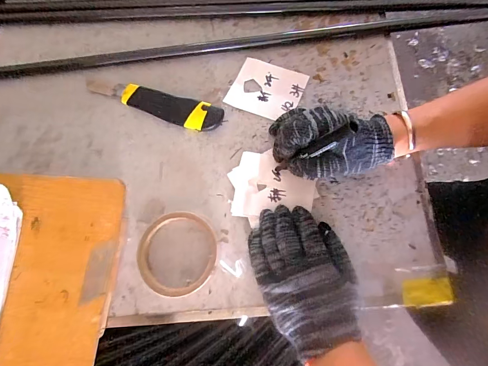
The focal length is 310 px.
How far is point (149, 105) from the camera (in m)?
0.412
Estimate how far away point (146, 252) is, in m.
0.353
